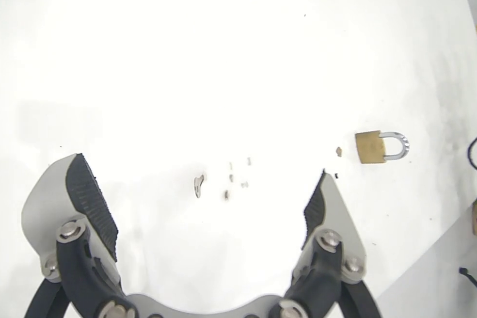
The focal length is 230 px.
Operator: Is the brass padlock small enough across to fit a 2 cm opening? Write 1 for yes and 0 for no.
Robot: 0
